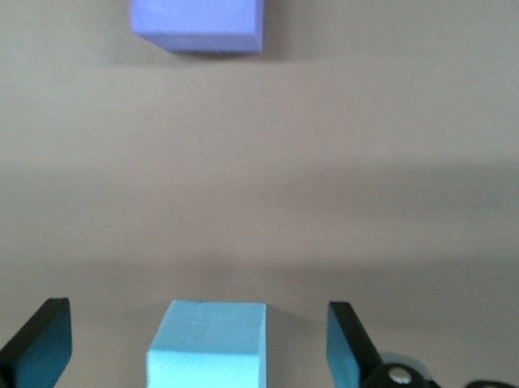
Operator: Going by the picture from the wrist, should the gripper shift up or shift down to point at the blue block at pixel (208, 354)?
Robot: down
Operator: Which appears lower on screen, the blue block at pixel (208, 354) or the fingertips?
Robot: the blue block at pixel (208, 354)
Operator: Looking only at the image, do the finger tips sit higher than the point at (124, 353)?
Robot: yes
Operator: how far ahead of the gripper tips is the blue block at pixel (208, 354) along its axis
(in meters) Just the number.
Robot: 0.054
